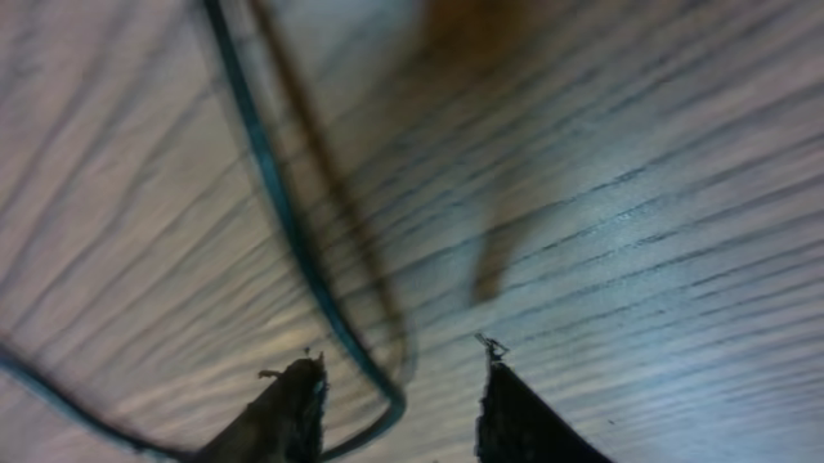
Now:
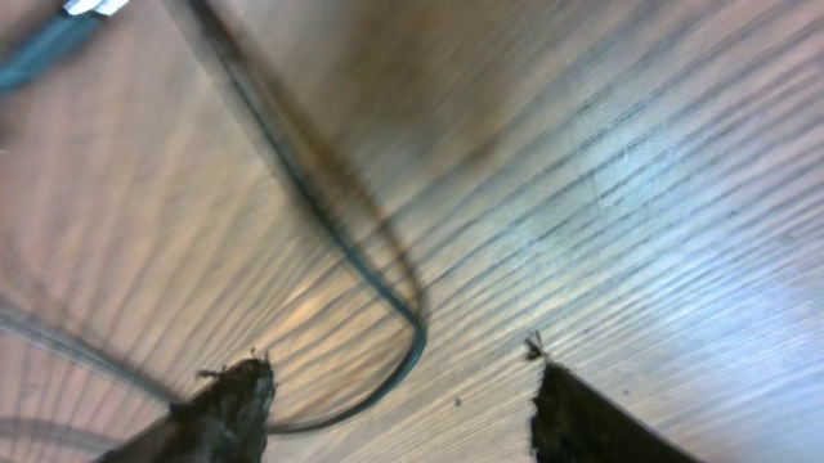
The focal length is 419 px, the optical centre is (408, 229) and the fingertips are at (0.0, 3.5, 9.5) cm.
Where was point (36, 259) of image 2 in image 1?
out of view
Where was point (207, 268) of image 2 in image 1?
[170, 270]
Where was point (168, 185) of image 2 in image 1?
[143, 158]
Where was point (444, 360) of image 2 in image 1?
[438, 423]
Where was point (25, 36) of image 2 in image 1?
out of view
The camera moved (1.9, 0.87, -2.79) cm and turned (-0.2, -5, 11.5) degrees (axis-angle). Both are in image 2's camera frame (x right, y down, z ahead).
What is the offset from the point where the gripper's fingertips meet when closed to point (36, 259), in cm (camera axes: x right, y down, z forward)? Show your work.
Match in image 1: out of view, so can't triangulate
Estimated depth ~ 14.7 cm
Right of the camera ~ -13.2 cm
Down from the camera ~ 1.1 cm
Offset = (right, down, depth) - fingertips = (-13.2, 1.1, 14.7) - (0.0, 3.5, 9.5) = (-13.2, -2.4, 5.2) cm
Between the fingers? no
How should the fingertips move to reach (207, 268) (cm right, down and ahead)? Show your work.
Match in image 1: (170, 270)
Lens distortion: small
Without the rotation = (170, 270) rotated by (0.2, 5, -11.5) degrees = (228, 308)
Parallax in y = 308 - 268 = 40 px
Pixels from centre = 308 - 229 = 79 px
Depth = (focal length * move down - pixels from centre * move ahead) / parallax = (419 * 0.87 - 79 * (-2.79)) / 40 = (364.53 - (-220.41)) / 40 = 584.94 / 40 = 14.6 cm
Right of the camera = (x - centre x) * depth / focal length = (207 - 408) * 14.6 / 419 = -7.0 cm
Down from the camera = (y - centre y) * depth / focal length = (268 - 229) * 14.6 / 419 = 1.4 cm
Offset = (right, down, depth) - fingertips = (-7.0, 1.4, 14.6) - (0.0, 3.5, 9.5) = (-7.0, -2.1, 5.1) cm
Between the fingers? no
